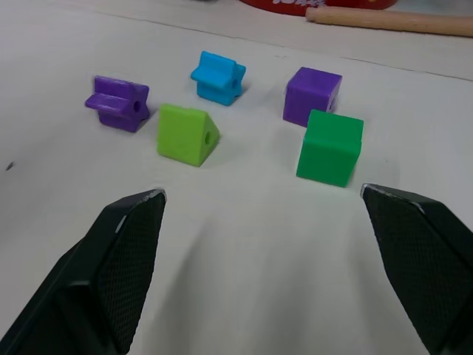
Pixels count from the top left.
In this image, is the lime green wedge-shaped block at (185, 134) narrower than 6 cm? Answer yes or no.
Yes.
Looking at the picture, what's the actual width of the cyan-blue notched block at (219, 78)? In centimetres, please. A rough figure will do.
Roughly 4 cm.
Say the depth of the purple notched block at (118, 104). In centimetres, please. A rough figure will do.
Roughly 19 cm.
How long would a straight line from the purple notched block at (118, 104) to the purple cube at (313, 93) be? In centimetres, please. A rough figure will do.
It comes to 13 cm.
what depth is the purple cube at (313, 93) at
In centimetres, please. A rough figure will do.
That's 18 cm.
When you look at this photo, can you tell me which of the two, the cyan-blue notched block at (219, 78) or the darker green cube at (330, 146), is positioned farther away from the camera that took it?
The cyan-blue notched block is further away.
